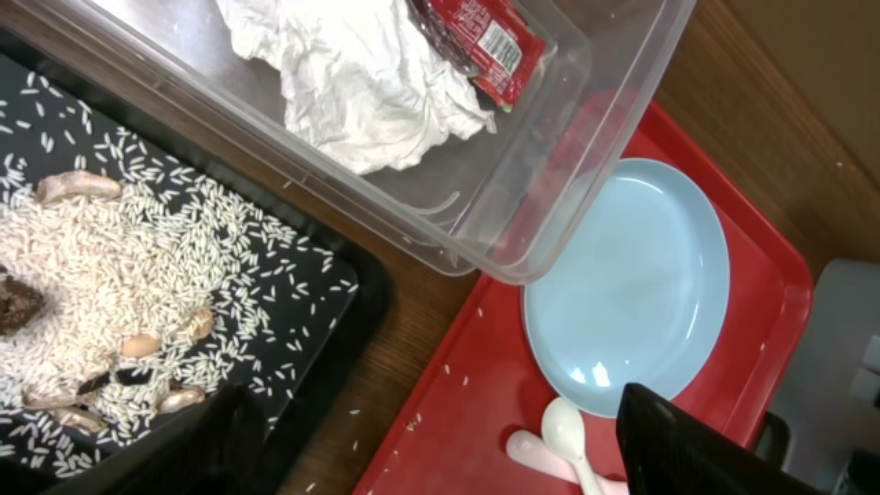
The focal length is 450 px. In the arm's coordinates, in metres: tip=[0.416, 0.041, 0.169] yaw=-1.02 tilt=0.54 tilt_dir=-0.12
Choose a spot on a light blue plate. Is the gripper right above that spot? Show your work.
Light blue plate: at (624, 307)
Where the gripper would land: (333, 293)
Error right in the picture ≈ 0.216 m
Error up in the picture ≈ -0.020 m
Picture right, in the arm's axes = (cos(yaw), sin(yaw)) = (cos(-1.02), sin(-1.02)) = (0.523, -0.852)
Picture up, in the arm's axes = (-sin(yaw), cos(yaw)) = (0.852, 0.523)
Move = error right × picture right + error up × picture up = 0.216 × (0.523, -0.852) + (-0.020) × (0.852, 0.523) = (0.096, -0.194) m
New position = tip + move = (0.416, 0.041) + (0.096, -0.194) = (0.512, -0.153) m
Length of the move = √(0.096² + (-0.194)²) = 0.216 m
Lined up (within 0.02 m)? 0.216 ≥ 0.02, so no
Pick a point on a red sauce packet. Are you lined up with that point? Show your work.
Red sauce packet: at (502, 46)
Where the gripper would land: (333, 293)
Error right in the picture ≈ 0.098 m
Error up in the picture ≈ 0.150 m
Picture right, in the arm's axes = (cos(yaw), sin(yaw)) = (cos(-1.02), sin(-1.02)) = (0.523, -0.852)
Picture up, in the arm's axes = (-sin(yaw), cos(yaw)) = (0.852, 0.523)
Move = error right × picture right + error up × picture up = 0.098 × (0.523, -0.852) + 0.150 × (0.852, 0.523) = (0.179, -0.005) m
New position = tip + move = (0.416, 0.041) + (0.179, -0.005) = (0.595, 0.036) m
Length of the move = √(0.179² + (-0.005)²) = 0.179 m
Lined up (within 0.02 m)? 0.179 ≥ 0.02, so no
